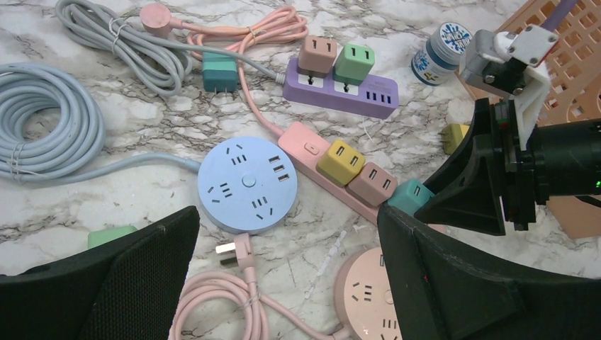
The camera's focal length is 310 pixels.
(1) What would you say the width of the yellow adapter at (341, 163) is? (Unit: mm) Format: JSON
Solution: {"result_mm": 40}
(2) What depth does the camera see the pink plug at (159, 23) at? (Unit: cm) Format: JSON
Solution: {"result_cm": 36.6}
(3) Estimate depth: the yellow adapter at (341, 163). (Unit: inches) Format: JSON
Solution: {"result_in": 12.5}
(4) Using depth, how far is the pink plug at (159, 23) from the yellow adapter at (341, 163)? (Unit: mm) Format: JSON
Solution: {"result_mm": 277}
